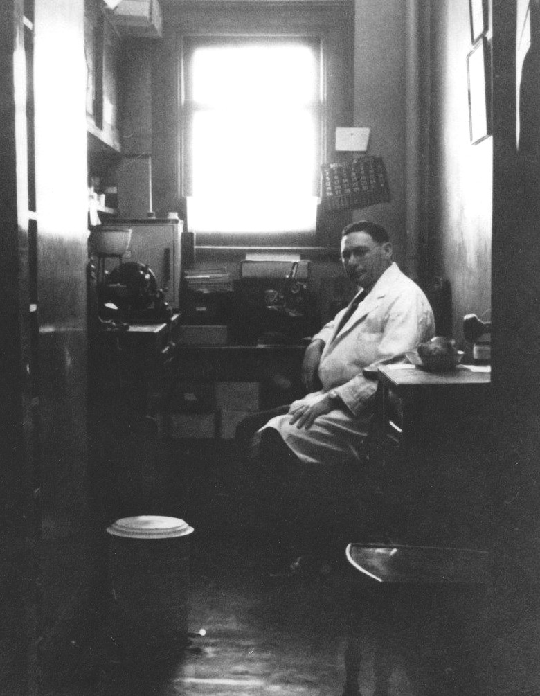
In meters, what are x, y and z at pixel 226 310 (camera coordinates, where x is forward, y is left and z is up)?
(5.51, 0.27, 0.23)

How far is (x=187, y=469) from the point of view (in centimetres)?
523

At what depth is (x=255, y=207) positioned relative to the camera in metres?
6.10

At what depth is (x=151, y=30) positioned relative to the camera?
563cm

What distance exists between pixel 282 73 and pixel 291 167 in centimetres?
64

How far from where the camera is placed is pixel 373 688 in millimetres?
2414

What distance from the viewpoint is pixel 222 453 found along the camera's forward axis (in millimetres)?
5500

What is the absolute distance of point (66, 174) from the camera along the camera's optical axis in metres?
2.68

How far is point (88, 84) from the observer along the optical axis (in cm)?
497

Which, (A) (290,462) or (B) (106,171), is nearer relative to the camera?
(A) (290,462)

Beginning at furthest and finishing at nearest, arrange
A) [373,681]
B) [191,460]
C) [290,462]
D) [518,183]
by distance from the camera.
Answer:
[191,460] → [290,462] → [373,681] → [518,183]

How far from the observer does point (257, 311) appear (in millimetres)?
5395

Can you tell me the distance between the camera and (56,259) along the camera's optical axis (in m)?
2.58

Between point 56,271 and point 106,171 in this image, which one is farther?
point 106,171

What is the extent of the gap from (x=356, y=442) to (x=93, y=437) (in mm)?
1081

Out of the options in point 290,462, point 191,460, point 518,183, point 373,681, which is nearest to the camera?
point 518,183

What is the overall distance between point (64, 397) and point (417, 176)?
3381 millimetres

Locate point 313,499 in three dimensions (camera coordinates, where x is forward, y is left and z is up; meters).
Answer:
(4.43, -0.22, -0.76)

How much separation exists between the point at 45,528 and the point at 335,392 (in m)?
1.47

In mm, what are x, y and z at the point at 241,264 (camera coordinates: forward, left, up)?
(5688, 181, 536)

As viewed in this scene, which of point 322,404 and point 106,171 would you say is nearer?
point 322,404

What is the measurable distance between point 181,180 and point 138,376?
255 centimetres

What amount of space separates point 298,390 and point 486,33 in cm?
239
